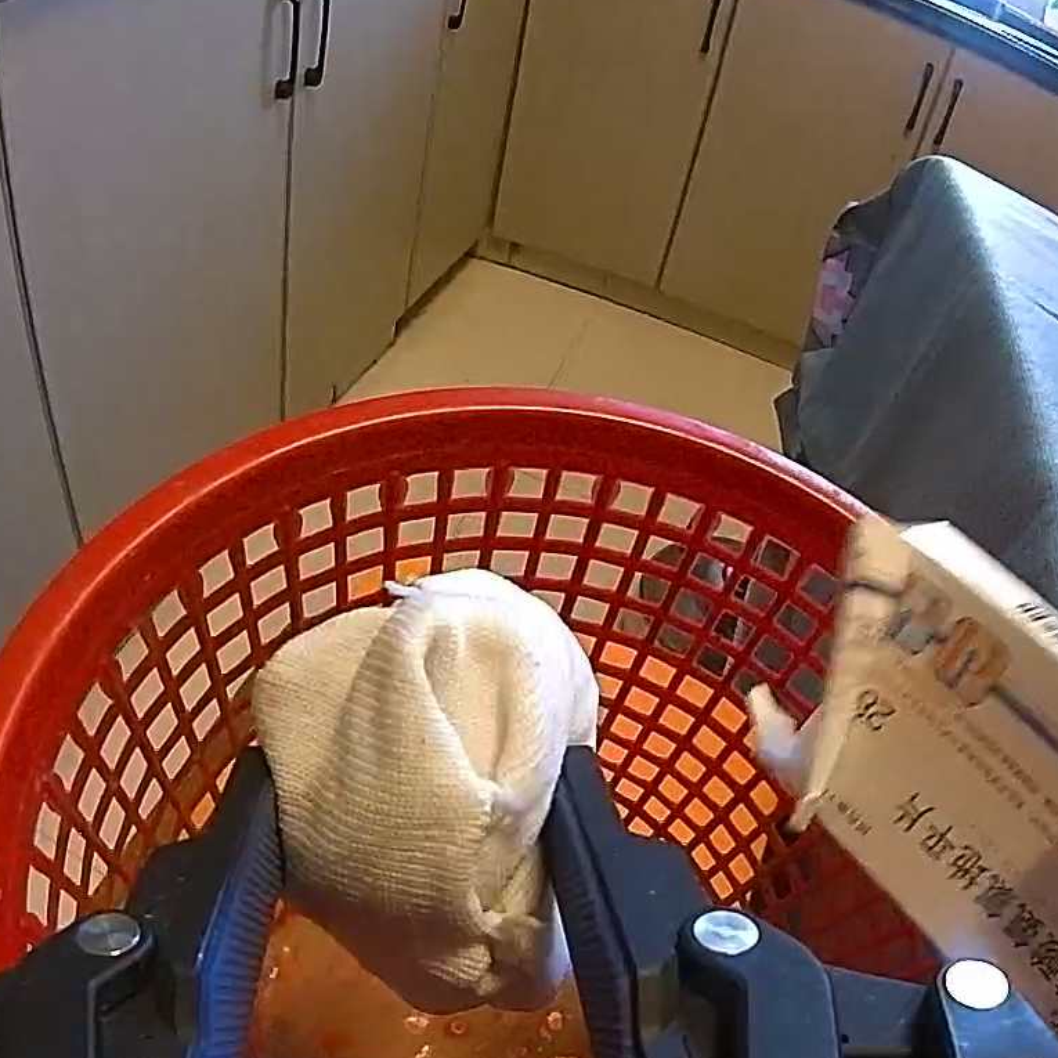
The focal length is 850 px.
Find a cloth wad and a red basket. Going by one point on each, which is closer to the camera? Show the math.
Cloth wad: at (421, 725), depth: about 9.8 cm
Red basket: at (689, 556), depth: about 19.5 cm
Comparison: 9.8 < 19.5
Closer: cloth wad
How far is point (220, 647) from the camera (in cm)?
18.0
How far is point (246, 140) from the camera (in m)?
0.756
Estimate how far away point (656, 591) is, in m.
0.210
